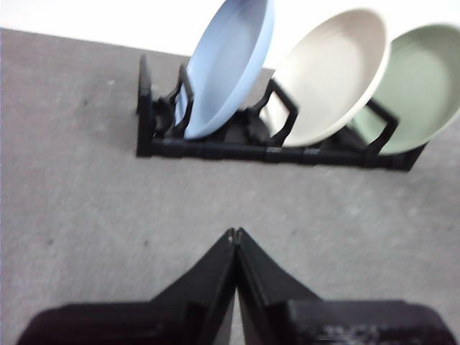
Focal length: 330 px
The lateral move that lines the hand up with the rack at x=257, y=147 is 2.9 cm right.
Relative to the camera, the rack at x=257, y=147 sits at a depth of 42.1 cm.
